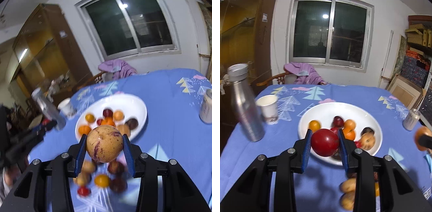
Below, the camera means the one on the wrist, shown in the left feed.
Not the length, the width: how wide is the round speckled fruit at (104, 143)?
1.6 in.
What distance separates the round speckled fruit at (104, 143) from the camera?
4.0 in.
